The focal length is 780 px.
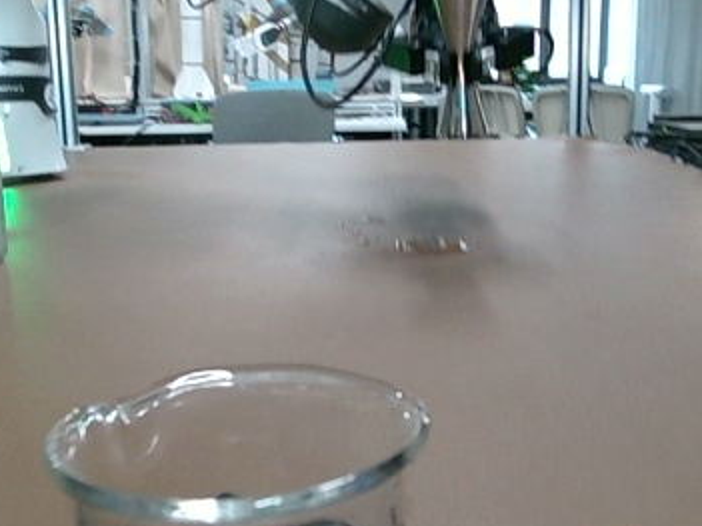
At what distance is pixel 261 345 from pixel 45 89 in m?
0.84

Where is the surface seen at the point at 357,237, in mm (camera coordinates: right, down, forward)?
(5, -24, 688)

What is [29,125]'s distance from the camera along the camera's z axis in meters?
1.07

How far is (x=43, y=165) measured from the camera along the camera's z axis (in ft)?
3.58

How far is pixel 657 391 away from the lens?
343mm

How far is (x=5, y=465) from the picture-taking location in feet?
0.92

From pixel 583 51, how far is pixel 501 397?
59.52 inches

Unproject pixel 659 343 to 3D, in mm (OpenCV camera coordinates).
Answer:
(158, 41, 405)

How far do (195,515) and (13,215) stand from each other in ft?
2.67

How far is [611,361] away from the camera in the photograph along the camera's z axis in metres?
0.38

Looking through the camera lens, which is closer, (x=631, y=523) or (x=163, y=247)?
(x=631, y=523)

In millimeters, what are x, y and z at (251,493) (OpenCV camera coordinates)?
(-16, 37, 127)

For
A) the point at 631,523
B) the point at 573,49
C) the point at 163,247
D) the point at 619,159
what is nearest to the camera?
the point at 631,523

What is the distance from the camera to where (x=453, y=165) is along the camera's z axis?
49.19 inches

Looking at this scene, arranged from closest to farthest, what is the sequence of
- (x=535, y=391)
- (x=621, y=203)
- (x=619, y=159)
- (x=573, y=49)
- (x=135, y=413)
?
(x=135, y=413), (x=535, y=391), (x=621, y=203), (x=619, y=159), (x=573, y=49)

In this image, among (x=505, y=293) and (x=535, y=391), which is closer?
(x=535, y=391)

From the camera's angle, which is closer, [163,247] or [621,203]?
[163,247]

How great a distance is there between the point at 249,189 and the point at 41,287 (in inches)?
19.32

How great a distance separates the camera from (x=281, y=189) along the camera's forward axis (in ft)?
3.26

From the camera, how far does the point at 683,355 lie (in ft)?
1.26

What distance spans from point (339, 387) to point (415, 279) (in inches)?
15.98

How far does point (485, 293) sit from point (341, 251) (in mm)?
166

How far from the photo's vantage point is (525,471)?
0.28 m
